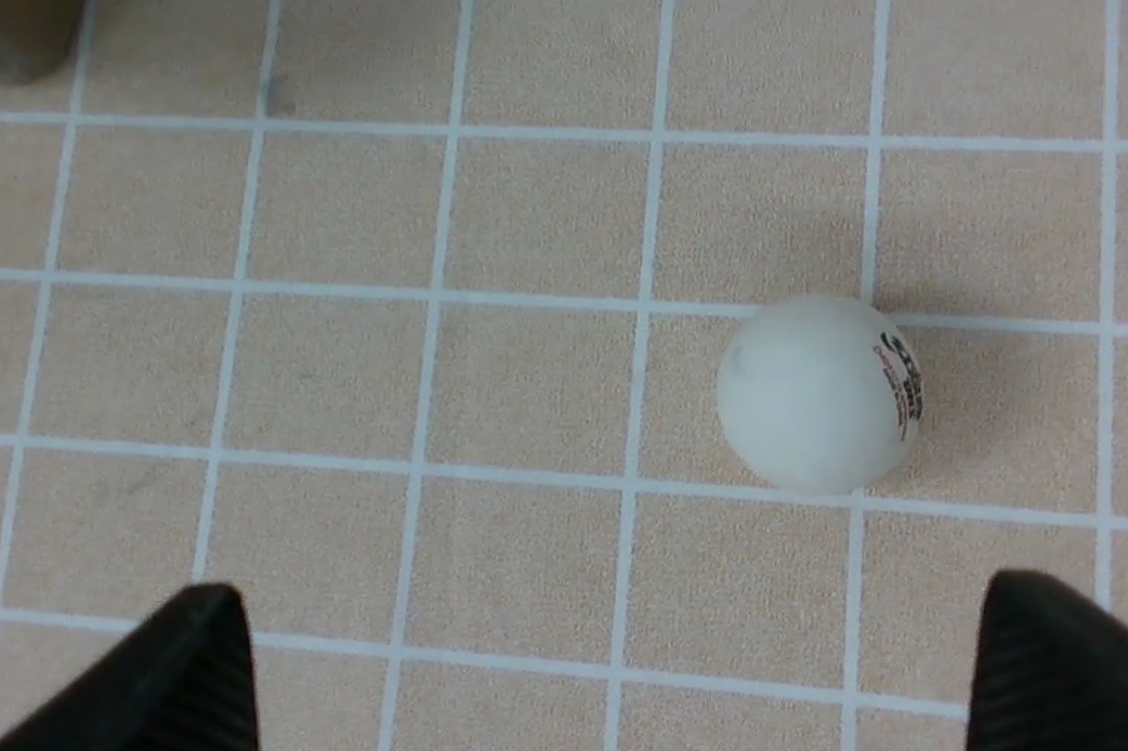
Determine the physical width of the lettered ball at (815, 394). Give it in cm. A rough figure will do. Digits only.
4
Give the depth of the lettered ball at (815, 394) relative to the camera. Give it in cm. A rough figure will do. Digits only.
25
